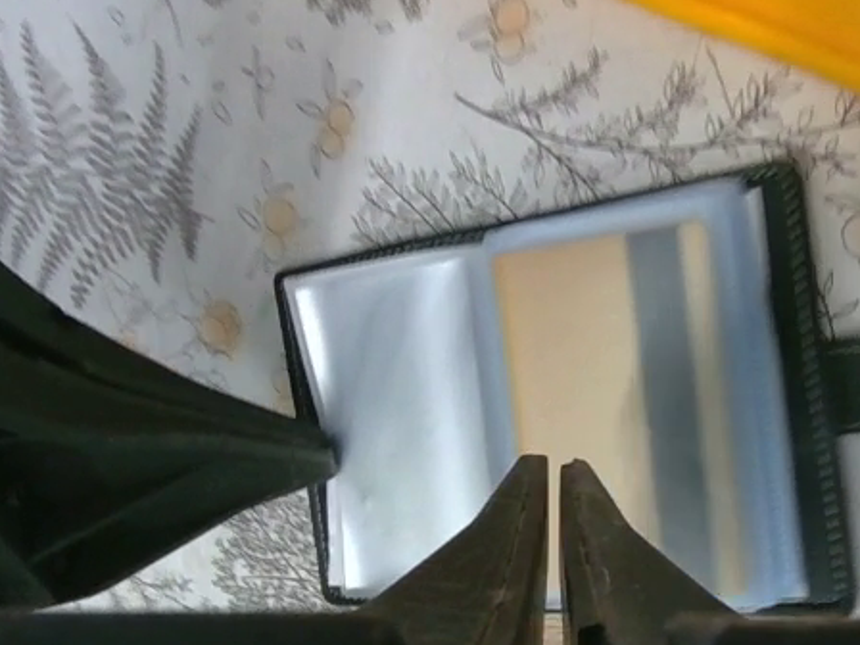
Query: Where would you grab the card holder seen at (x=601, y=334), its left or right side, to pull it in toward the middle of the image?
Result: left
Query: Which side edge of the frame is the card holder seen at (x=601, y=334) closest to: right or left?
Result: right
